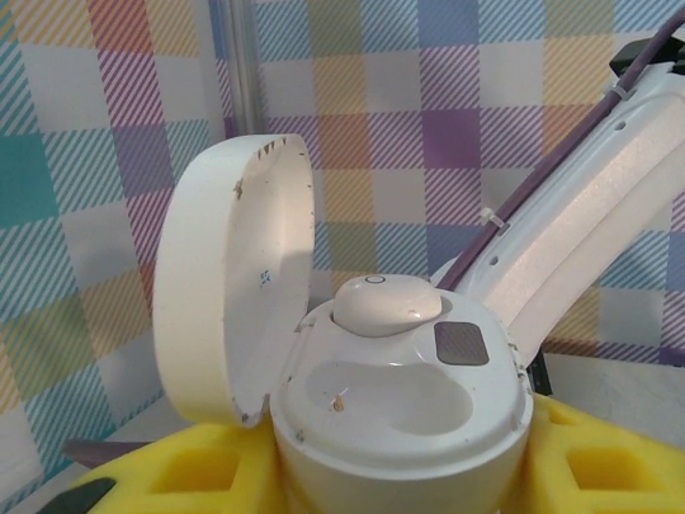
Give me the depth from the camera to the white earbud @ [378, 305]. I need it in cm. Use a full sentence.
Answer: The white earbud @ [378, 305] lies at roughly 8.5 centimeters from the camera.
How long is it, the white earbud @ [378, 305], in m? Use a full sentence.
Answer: The longest side of the white earbud @ [378, 305] is approximately 0.019 meters.
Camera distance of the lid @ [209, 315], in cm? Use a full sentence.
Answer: The camera sees the lid @ [209, 315] at a depth of 5.5 centimeters.
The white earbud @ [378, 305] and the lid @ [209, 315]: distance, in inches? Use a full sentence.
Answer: The 3D distance between the white earbud @ [378, 305] and the lid @ [209, 315] comes to 1.4 inches.
